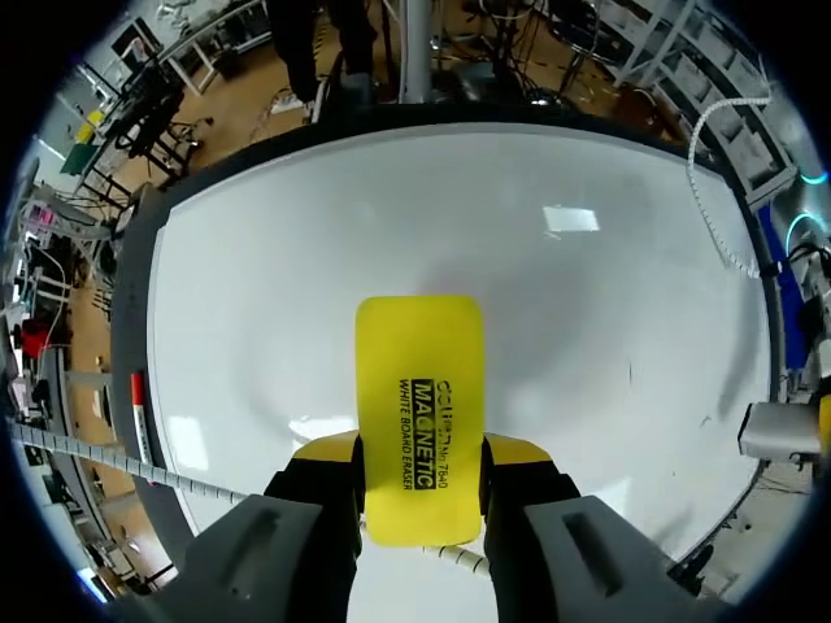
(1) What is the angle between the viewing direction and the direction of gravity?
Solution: about 10°
